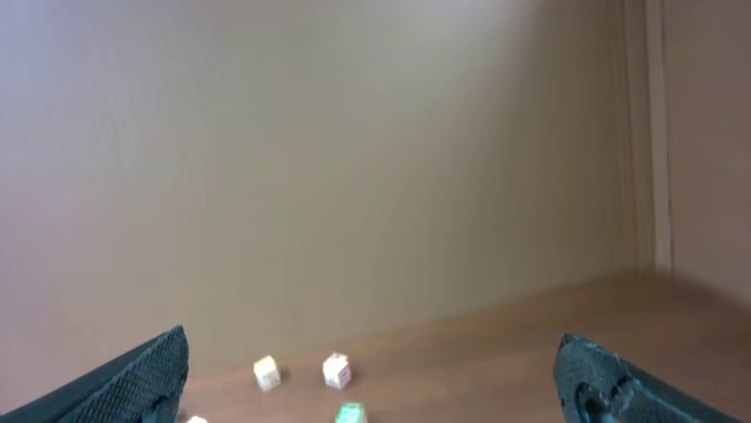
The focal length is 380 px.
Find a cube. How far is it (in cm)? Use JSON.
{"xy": [264, 368], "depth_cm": 60.5}
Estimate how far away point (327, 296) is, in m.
0.664
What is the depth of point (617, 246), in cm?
68.8
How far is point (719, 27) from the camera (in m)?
0.513
